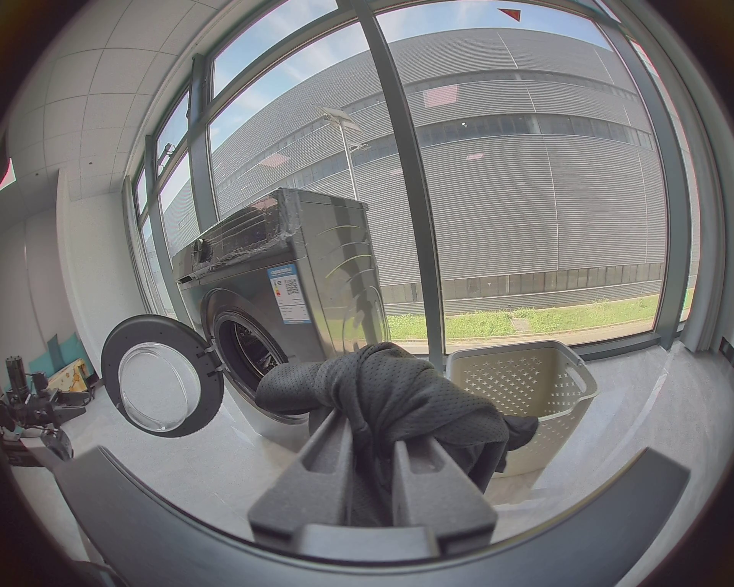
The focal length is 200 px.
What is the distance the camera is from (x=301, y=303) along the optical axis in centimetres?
34.2

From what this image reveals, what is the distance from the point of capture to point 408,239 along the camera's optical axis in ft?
2.84

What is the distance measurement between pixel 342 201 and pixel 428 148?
52.3 cm

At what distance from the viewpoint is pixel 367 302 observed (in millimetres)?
570

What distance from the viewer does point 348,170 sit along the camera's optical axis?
33.26 inches

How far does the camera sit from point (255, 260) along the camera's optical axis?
34.5 centimetres

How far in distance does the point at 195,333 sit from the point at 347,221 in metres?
0.61

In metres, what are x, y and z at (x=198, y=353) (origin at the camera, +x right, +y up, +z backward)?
(-0.558, -0.201, -0.518)

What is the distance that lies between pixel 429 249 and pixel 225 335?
0.78 metres

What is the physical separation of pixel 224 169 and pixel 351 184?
1072 millimetres

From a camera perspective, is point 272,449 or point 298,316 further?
point 272,449

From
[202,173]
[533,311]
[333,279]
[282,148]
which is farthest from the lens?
[202,173]

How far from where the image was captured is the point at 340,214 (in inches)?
18.44

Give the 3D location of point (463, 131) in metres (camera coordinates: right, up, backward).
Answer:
(0.389, 0.657, -0.616)

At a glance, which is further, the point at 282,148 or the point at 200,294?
the point at 282,148

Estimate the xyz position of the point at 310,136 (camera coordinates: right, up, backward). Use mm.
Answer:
(-290, 810, -840)

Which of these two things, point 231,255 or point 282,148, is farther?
point 282,148

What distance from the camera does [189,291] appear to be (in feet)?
1.67

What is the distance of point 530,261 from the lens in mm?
711

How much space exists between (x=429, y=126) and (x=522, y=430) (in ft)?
3.40

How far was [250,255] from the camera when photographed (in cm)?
33.9

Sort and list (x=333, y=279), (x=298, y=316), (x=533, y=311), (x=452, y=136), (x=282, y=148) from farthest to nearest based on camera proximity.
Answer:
1. (x=282, y=148)
2. (x=533, y=311)
3. (x=452, y=136)
4. (x=333, y=279)
5. (x=298, y=316)

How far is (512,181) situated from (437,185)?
31.6 centimetres
